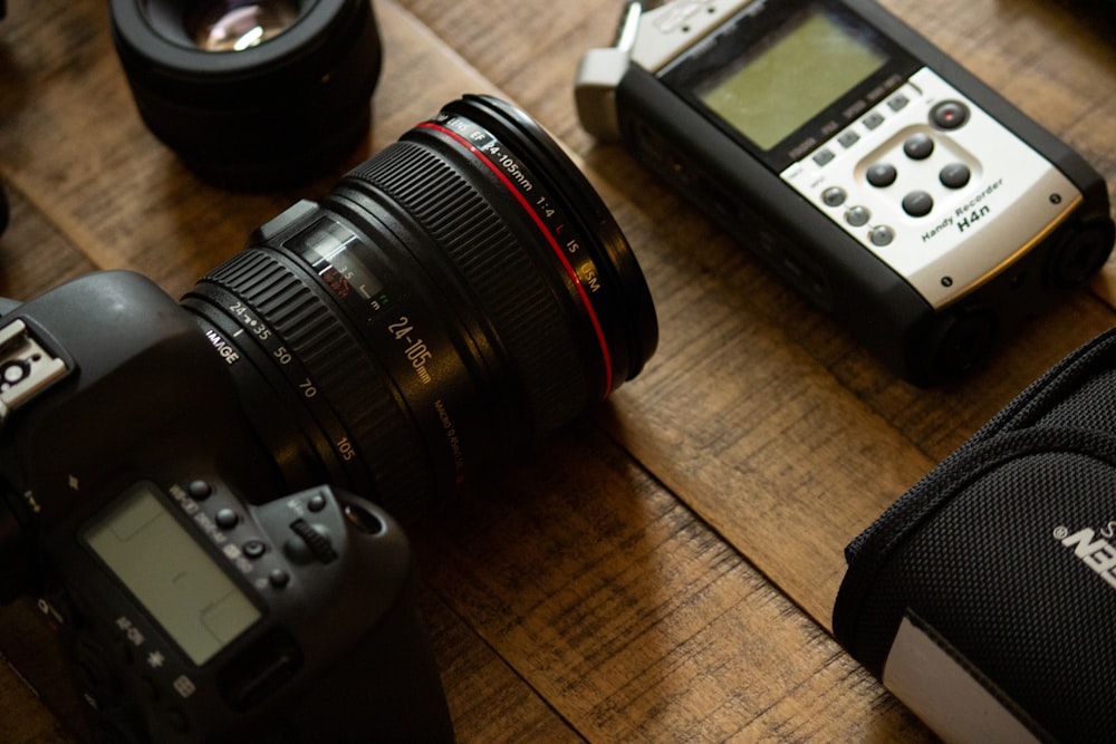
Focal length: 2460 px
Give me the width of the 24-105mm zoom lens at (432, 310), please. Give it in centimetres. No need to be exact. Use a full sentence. Side to side, the width of the 24-105mm zoom lens at (432, 310) is about 8 centimetres.
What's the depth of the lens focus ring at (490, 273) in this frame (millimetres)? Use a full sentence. The distance from the camera to the lens focus ring at (490, 273) is 610 millimetres.
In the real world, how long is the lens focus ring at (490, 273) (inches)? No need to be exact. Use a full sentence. The span of the lens focus ring at (490, 273) along its longest direction is 3 inches.
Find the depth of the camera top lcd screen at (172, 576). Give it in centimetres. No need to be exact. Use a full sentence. In camera coordinates, the camera top lcd screen at (172, 576) has a depth of 55 centimetres.
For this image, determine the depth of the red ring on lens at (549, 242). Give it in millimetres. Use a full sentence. In camera coordinates, the red ring on lens at (549, 242) has a depth of 616 millimetres.
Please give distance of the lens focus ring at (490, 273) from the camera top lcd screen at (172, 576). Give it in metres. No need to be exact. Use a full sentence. Taking depth into account, the lens focus ring at (490, 273) and the camera top lcd screen at (172, 576) are 0.12 metres apart.
